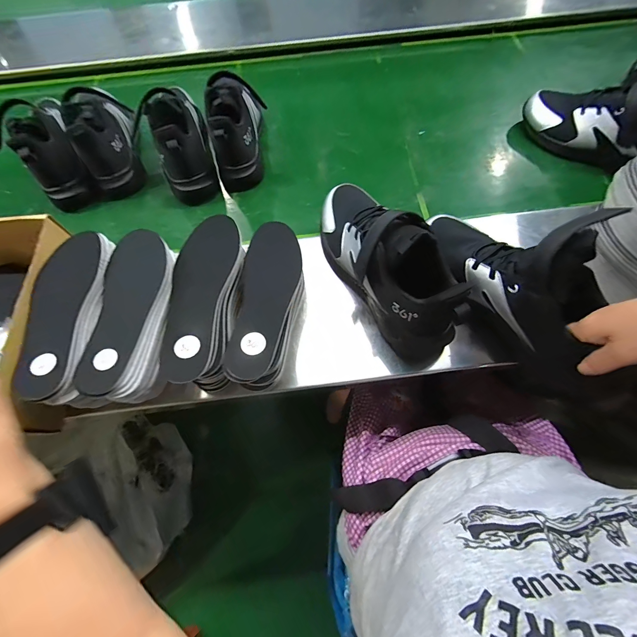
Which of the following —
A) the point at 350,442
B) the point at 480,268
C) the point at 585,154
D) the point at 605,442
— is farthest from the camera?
the point at 605,442

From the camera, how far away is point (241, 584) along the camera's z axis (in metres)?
0.896

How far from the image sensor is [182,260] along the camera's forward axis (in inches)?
15.08

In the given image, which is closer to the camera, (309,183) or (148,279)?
(148,279)

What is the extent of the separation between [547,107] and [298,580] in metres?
1.303

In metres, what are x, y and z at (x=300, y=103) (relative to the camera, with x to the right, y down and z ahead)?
(-0.038, -0.451, 0.625)

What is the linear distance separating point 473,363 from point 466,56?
647 mm

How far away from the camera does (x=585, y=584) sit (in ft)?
0.536

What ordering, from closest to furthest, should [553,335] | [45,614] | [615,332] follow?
1. [45,614]
2. [615,332]
3. [553,335]

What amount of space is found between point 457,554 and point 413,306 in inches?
8.35

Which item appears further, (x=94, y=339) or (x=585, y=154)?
(x=585, y=154)

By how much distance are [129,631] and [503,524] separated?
261 mm

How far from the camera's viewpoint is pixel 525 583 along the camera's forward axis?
6.75 inches

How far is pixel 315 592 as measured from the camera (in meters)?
0.886

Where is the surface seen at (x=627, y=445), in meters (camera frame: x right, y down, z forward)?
(0.677, 0.278, 0.656)

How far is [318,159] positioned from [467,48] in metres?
0.428

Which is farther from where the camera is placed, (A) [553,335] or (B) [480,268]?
(B) [480,268]

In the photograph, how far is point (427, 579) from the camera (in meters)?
0.191

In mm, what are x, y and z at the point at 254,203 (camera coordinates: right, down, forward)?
(-117, -208, 542)

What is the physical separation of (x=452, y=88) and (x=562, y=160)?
0.855ft

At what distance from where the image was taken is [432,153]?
1.868ft

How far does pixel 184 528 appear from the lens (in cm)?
90.9

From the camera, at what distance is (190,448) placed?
0.999 m
